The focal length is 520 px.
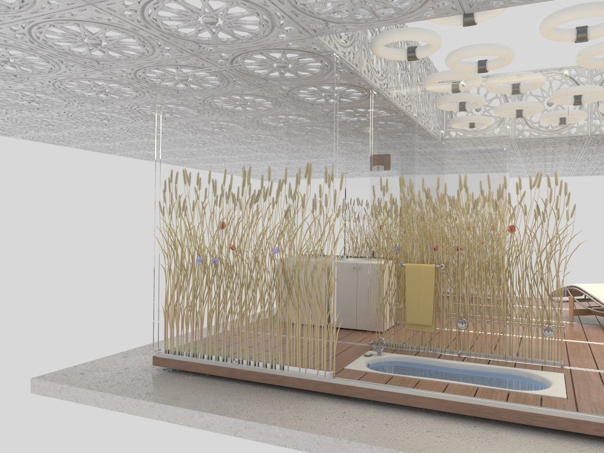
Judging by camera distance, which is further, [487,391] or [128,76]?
[128,76]

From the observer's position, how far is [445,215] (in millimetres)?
5003

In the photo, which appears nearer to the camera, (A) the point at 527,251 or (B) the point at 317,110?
(B) the point at 317,110

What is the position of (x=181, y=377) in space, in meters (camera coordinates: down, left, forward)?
(1.36, 1.09, 4.71)

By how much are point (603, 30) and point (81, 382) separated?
5.61m

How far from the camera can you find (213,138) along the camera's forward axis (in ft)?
15.2

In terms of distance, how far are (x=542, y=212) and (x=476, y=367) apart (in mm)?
1494

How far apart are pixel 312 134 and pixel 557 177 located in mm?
2213

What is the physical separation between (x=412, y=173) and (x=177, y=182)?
88.5 inches

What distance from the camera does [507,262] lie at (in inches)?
188

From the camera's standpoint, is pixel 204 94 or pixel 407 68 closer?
pixel 204 94

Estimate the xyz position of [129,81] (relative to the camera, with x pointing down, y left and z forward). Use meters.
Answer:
(-1.61, 1.91, 5.79)

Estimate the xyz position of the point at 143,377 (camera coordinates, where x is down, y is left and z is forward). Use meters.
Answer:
(1.36, 1.43, 4.71)

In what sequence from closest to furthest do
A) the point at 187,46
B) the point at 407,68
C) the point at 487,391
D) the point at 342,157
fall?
the point at 487,391, the point at 187,46, the point at 342,157, the point at 407,68

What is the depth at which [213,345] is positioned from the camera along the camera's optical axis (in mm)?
4622

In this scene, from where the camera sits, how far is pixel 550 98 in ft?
15.2

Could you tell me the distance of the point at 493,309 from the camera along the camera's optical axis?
482 cm

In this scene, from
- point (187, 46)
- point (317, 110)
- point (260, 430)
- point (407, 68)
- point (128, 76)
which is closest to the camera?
point (260, 430)

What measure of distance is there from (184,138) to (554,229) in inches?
134

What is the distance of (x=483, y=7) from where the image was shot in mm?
3764

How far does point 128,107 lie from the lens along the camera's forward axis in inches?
280

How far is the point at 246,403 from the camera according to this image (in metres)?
4.05

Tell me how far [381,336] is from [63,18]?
13.1 feet
